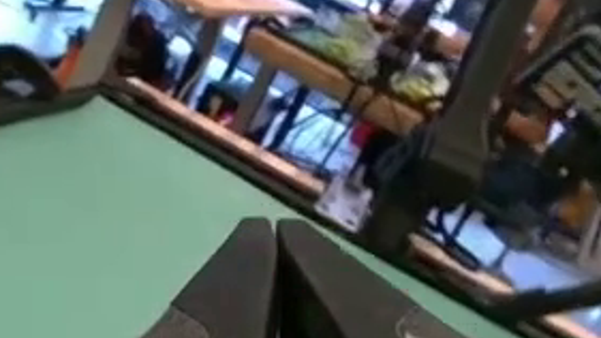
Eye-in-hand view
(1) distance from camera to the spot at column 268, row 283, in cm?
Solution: 8.2cm
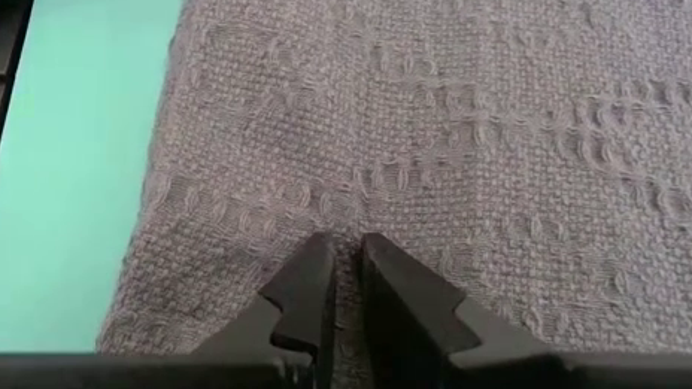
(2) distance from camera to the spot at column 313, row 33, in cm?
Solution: 12.3cm
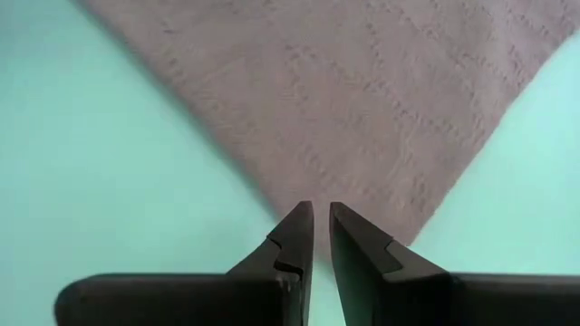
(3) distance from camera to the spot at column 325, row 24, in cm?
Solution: 19.6cm
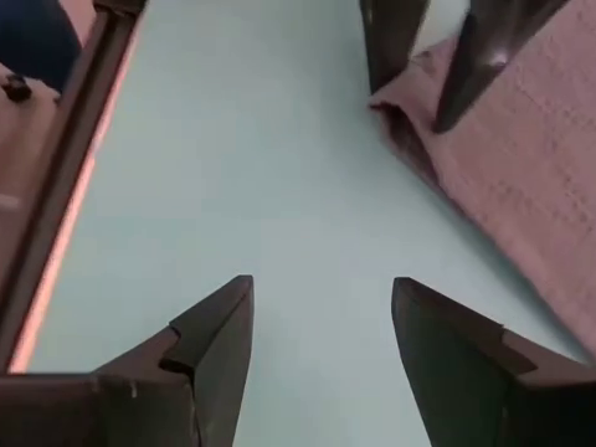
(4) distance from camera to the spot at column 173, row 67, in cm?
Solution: 20.1cm
